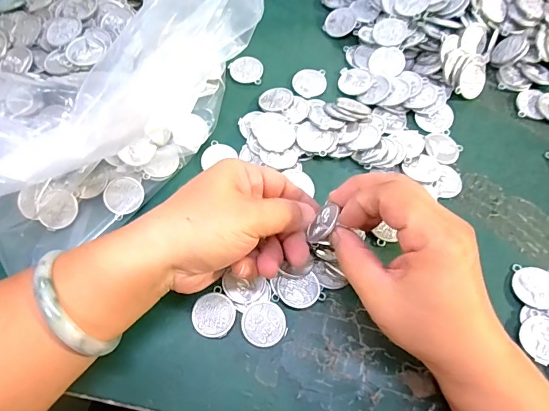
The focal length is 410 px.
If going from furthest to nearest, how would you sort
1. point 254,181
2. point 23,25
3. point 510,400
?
point 23,25
point 254,181
point 510,400

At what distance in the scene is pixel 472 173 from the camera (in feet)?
1.10

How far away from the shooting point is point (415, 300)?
0.718 ft

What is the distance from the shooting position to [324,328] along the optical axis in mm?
280

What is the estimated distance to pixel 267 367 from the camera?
26.7 cm

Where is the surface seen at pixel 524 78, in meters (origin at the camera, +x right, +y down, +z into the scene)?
(0.217, -0.111, 0.373)

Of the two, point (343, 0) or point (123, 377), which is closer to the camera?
point (123, 377)

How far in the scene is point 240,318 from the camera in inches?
10.85

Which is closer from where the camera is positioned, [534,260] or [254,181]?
[254,181]

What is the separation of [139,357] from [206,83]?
0.23m

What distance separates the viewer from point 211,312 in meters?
0.28

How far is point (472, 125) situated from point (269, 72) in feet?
0.59

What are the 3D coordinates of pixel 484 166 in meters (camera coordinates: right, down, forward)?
(0.166, -0.031, 0.339)

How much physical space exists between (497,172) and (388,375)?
0.600 ft

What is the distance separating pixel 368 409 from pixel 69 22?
0.35 m

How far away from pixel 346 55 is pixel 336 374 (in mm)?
274

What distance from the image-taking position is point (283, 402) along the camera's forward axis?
0.851ft

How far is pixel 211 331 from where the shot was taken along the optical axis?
0.27 metres

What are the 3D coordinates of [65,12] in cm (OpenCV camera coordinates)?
(-17.0, -15.6, 32.1)

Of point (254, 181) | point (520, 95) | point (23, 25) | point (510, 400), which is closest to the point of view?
point (510, 400)

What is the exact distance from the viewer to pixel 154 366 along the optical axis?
0.26 metres

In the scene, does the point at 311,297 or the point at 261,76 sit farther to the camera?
the point at 261,76

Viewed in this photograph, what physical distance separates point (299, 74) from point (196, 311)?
22.5 cm
